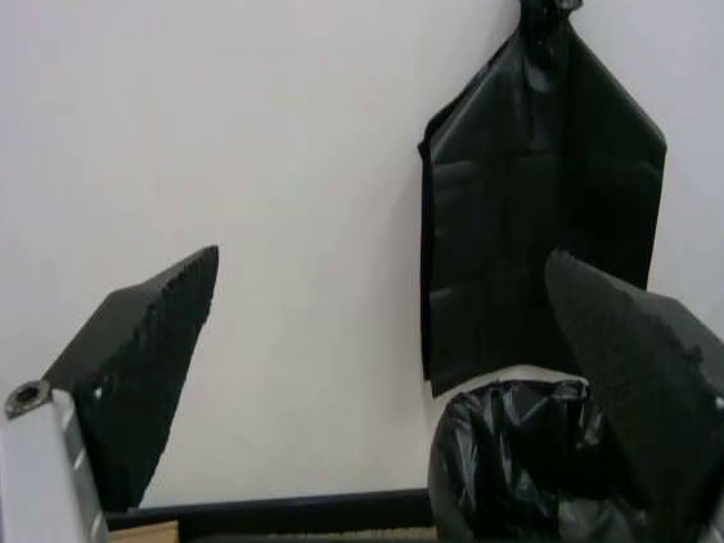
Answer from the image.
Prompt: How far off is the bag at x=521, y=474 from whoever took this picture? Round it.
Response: 45 cm

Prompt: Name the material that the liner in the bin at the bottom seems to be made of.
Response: Thin, shiny plastic

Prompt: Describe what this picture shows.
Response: Two dark gripper fingers frame a pale wall with a black bag hanging on it, above a bin lined with black plastic.

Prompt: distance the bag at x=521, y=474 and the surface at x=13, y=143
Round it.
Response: 66 cm

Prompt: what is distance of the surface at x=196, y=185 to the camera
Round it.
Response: 52 cm

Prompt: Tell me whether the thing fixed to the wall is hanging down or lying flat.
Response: It is hanging down against the wall from its gathered top.

